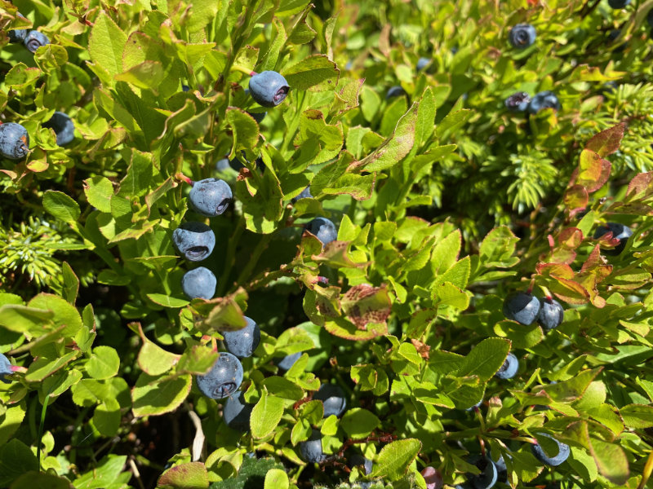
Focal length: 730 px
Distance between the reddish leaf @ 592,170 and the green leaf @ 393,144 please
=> 4.8 centimeters
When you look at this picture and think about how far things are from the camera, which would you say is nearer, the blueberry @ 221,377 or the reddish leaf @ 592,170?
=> The blueberry
